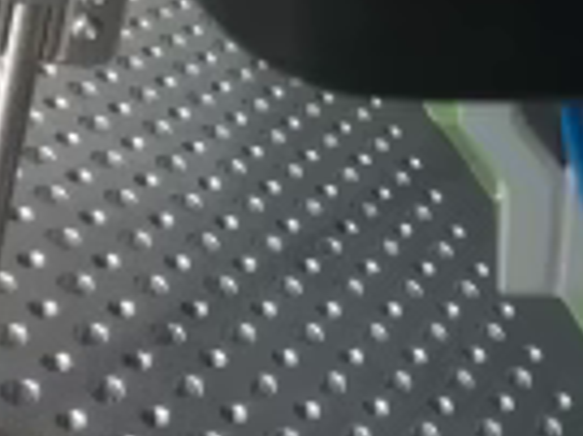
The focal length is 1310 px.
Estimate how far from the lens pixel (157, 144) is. 424mm.
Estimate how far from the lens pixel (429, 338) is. 383mm.
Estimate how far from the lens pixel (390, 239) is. 417mm.
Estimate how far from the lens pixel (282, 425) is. 333mm.
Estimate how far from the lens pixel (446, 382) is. 366mm.
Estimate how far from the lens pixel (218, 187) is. 413mm.
